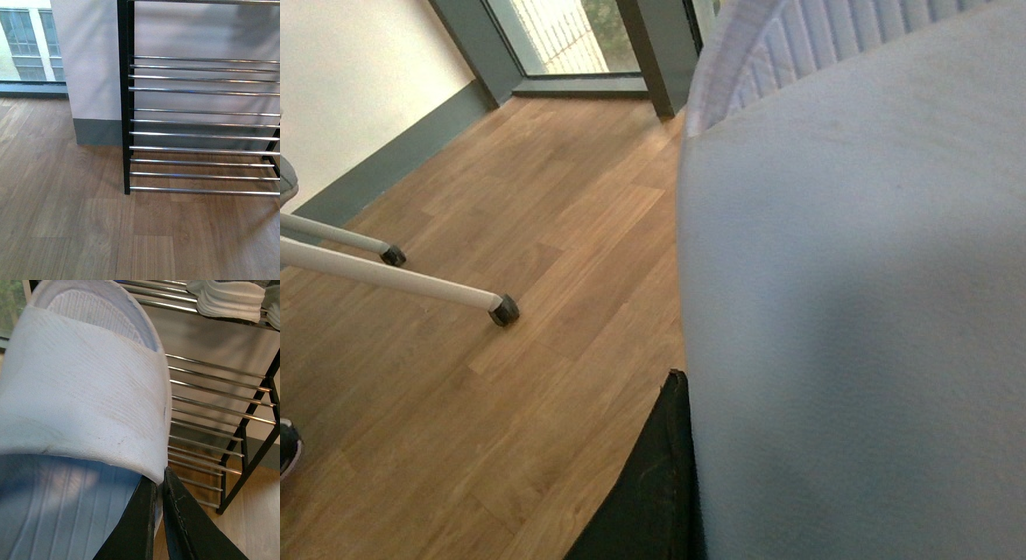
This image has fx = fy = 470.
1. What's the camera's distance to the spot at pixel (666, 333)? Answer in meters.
0.727
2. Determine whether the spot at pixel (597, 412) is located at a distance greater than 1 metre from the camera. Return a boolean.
false
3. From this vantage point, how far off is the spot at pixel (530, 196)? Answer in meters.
1.184
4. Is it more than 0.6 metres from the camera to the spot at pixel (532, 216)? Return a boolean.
true
